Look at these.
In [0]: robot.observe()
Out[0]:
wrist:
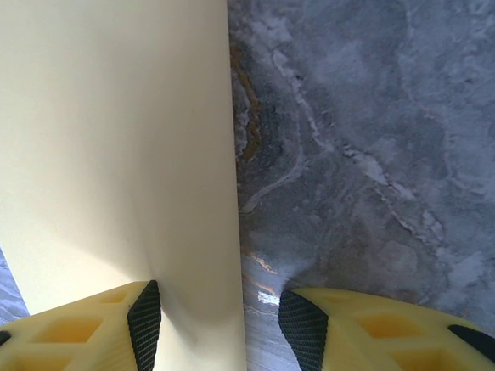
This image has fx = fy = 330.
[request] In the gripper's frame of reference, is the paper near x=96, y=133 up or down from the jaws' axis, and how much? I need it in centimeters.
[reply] Up 4.5 centimetres.
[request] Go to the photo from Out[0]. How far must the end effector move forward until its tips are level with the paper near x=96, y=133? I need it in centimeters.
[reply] 0.8 centimetres.
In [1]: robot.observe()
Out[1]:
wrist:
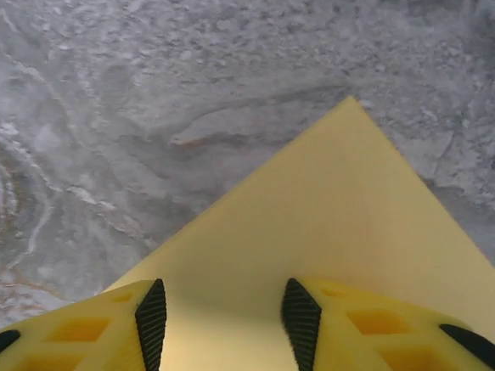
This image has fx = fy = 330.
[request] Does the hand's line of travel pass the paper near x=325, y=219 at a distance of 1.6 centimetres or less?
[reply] Nope.
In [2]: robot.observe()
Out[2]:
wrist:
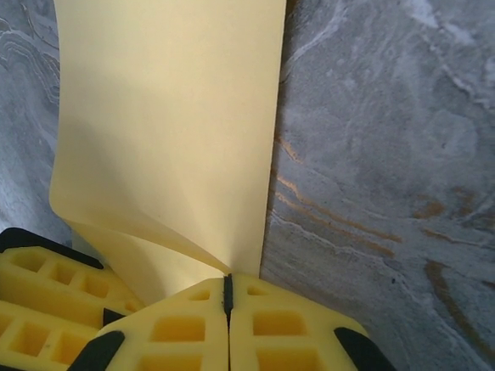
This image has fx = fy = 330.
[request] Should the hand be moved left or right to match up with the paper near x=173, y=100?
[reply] Left.
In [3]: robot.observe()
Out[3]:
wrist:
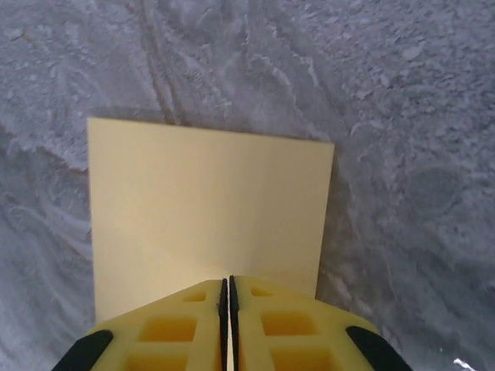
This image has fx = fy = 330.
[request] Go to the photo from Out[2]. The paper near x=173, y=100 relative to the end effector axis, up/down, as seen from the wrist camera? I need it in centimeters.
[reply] Up 4.8 centimetres.
